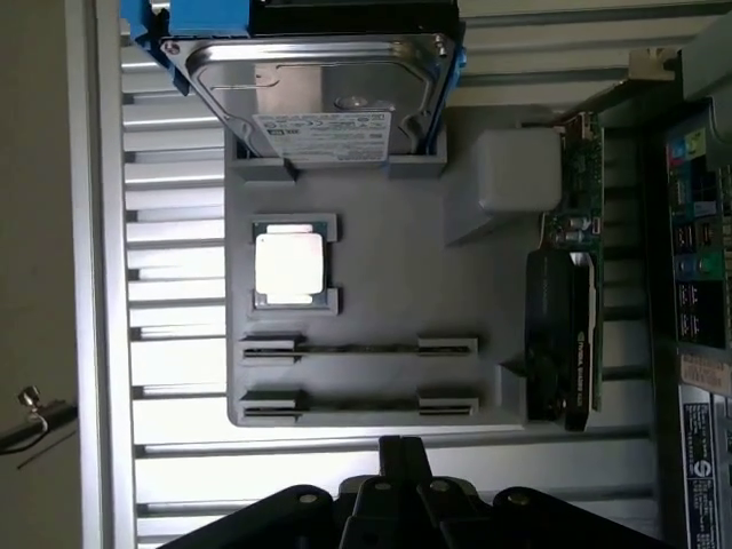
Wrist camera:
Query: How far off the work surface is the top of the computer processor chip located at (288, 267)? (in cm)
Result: 2.3 cm
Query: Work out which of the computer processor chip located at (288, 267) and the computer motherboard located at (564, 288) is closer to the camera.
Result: The computer motherboard
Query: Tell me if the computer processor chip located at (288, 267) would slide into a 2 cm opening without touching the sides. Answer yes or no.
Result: No
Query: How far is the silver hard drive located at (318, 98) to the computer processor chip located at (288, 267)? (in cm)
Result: 12.2 cm
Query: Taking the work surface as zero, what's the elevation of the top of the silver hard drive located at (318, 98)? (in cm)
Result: 15.4 cm
